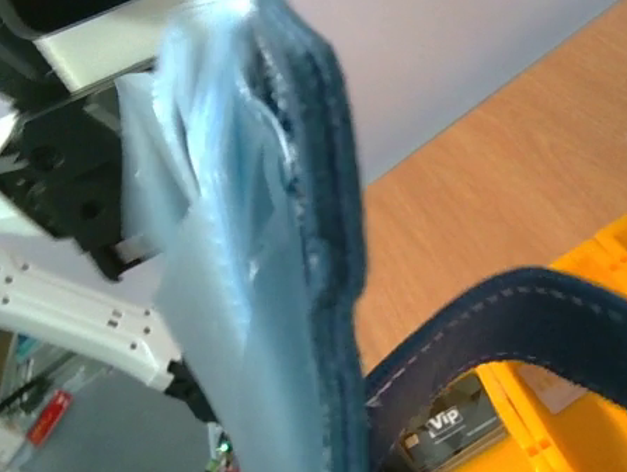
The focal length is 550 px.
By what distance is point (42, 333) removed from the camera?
472 millimetres

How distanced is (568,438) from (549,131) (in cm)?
35.7

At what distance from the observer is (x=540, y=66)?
0.703 metres

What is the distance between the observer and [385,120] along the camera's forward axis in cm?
78.1

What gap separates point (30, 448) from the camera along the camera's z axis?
2.735 feet

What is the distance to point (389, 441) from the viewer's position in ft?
0.280

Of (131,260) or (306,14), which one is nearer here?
(131,260)

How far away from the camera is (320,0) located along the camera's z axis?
676 mm

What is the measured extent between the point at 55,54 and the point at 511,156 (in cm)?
55.7

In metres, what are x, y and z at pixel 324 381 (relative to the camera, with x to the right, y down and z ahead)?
(0.001, 0.018, 0.067)

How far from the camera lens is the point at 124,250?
0.201m

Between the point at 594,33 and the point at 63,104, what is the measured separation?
0.701 m

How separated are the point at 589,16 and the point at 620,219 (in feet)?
1.544

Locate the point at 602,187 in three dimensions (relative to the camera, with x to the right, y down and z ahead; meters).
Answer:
(0.286, -0.048, 0.539)

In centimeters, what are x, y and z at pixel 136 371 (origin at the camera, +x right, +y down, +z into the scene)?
(-15.7, 12.1, 48.8)

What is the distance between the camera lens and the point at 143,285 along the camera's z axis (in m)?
0.814

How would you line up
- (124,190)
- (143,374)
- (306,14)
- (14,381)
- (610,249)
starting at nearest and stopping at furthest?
(124,190) → (610,249) → (143,374) → (306,14) → (14,381)

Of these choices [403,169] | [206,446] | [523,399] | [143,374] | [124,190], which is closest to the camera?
[124,190]

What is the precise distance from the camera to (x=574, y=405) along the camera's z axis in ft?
1.390

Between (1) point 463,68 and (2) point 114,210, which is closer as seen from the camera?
(2) point 114,210

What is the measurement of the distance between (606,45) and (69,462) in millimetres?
885

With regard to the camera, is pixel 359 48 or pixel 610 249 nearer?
pixel 610 249

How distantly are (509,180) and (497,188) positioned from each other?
1.6cm
